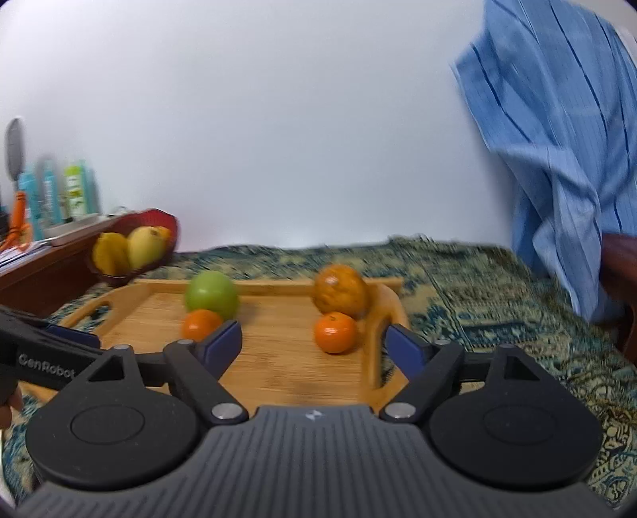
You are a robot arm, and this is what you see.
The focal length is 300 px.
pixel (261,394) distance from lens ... 8 inches
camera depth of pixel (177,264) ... 22 inches
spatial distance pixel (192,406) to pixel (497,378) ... 3 inches
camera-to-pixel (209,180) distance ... 27 inches
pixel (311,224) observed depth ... 27 inches
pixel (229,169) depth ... 27 inches
